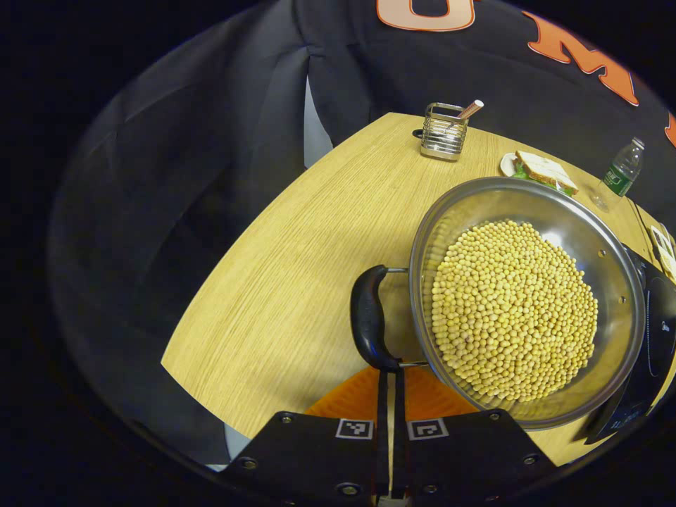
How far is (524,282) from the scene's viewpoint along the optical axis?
15.6 cm

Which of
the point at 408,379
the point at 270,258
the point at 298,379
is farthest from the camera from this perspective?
the point at 270,258

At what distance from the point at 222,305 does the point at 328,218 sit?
0.151 metres

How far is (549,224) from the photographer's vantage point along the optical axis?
0.164 m

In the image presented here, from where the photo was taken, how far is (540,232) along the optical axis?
0.173m

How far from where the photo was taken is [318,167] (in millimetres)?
313

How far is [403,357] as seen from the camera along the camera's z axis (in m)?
0.151

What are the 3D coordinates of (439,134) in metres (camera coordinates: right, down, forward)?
(0.143, -0.208, 0.270)

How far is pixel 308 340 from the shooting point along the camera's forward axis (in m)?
0.168

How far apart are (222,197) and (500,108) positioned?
798 mm

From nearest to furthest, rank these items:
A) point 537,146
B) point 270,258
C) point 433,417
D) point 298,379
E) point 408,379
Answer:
1. point 433,417
2. point 408,379
3. point 298,379
4. point 270,258
5. point 537,146

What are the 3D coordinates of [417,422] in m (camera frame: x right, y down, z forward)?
(0.026, 0.073, 0.058)

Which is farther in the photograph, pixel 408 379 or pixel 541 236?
pixel 541 236

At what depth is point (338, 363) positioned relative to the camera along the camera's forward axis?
154 millimetres

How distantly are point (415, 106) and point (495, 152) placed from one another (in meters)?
0.347

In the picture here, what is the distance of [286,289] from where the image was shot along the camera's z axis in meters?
0.198

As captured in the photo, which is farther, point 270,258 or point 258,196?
point 258,196

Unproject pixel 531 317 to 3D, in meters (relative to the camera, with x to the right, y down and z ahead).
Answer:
(0.165, 0.066, 0.135)

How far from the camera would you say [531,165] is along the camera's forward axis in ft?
0.745

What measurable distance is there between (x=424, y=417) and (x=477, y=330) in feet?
0.353

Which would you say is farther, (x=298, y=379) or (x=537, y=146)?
(x=537, y=146)

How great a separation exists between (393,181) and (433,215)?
0.467ft

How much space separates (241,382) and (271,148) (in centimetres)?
63.0
